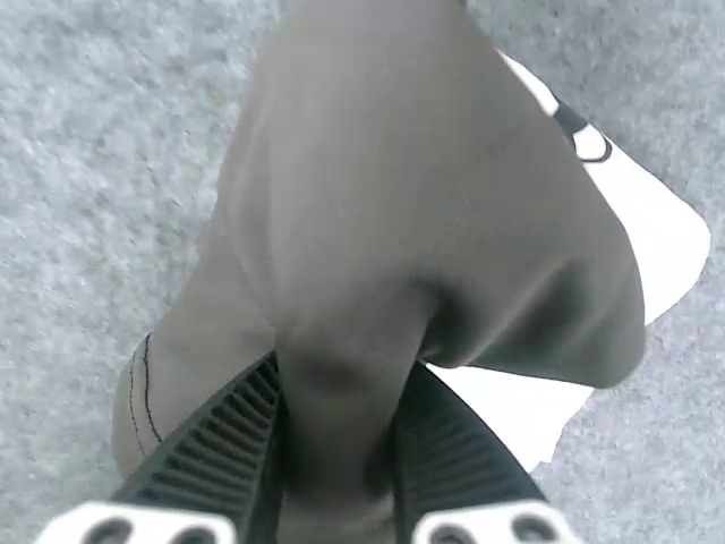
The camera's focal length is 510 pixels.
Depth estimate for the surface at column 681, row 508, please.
About 31.4 centimeters
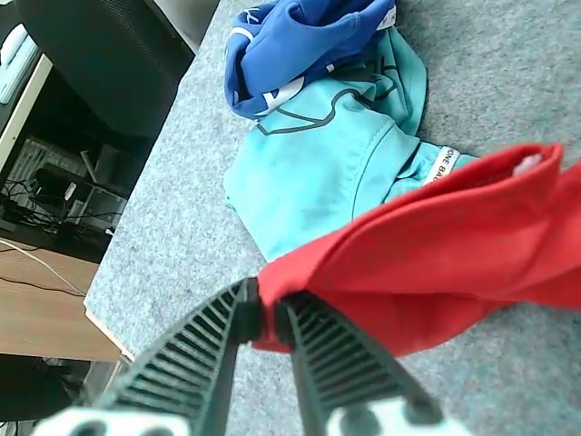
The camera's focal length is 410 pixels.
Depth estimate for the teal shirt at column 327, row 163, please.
About 26.7 centimeters
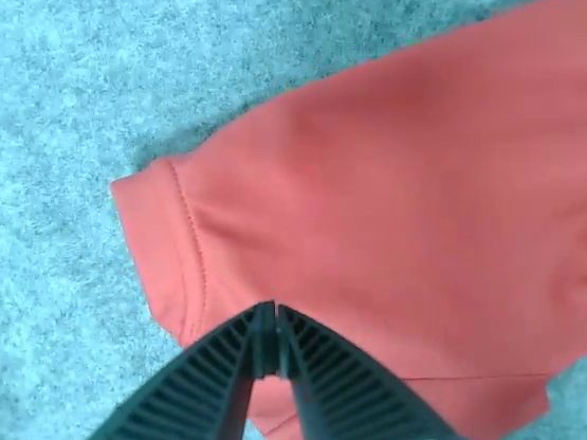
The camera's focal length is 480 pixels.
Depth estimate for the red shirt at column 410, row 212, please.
About 20.3 centimeters
